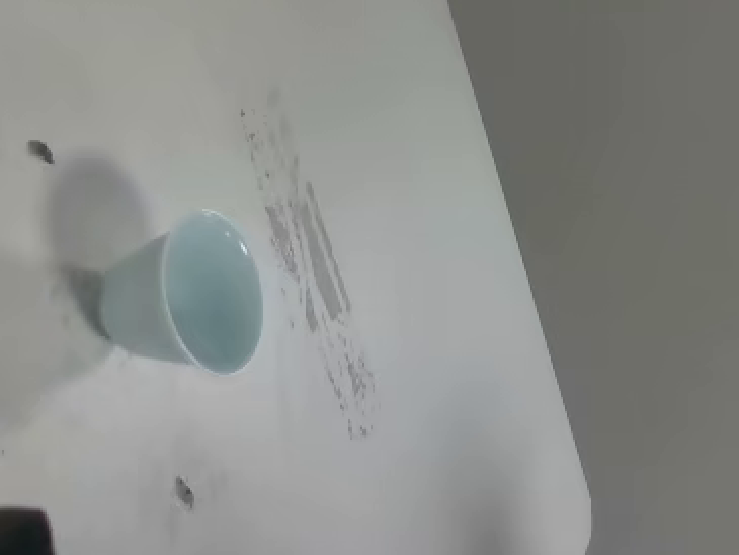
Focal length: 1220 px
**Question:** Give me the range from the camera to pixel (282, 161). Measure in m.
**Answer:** 0.561 m

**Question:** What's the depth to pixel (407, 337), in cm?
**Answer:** 65.1 cm

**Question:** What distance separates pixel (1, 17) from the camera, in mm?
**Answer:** 412 mm

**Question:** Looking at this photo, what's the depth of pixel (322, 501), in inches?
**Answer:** 21.4 in

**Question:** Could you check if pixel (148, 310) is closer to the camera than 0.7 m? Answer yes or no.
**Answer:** Yes

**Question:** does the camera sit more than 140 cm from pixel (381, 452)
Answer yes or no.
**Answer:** No

